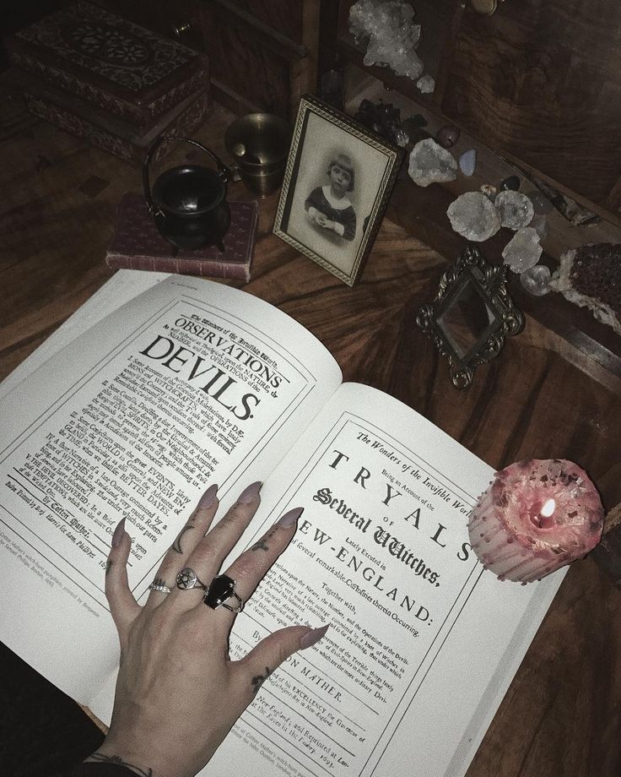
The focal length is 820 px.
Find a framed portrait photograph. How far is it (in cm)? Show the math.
Pixel: (334, 188)
Edges: (334, 109), (334, 274)
Size in the image = 274 - 109 = 165 px
Real size: about 13.4 cm
Distance = focal length * real size / size in the image = 820 * 13.4 / 165 = 66.6 cm
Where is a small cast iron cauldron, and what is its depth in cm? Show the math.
Pixel: (189, 201)
Edges: (161, 137), (220, 250)
Size in the image = sqrt((220 - 161)^2 + (250 - 137)^2) = 127 px
Real size: about 10.6 cm
Distance = focal length * real size / size in the image = 820 * 10.6 / 127 = 68.4 cm
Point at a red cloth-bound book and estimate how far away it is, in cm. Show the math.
Pixel: (161, 253)
Edges: (112, 240), (252, 248)
Size in the image = sqrt((252 - 112)^2 + (248 - 240)^2) = 140 px
Real size: about 12.0 cm
Distance = focal length * real size / size in the image = 820 * 12.0 / 140 = 70.3 cm
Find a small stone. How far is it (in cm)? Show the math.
Pixel: (473, 216)
Edges: (452, 202), (495, 233)
Size in the image = sqrt((495 - 452)^2 + (233 - 202)^2) = 53 px
Real size: about 4.6 cm
Distance = focal length * real size / size in the image = 820 * 4.6 / 53 = 71.2 cm
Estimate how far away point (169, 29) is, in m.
0.79
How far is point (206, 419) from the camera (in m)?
0.61
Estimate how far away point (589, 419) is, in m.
0.65
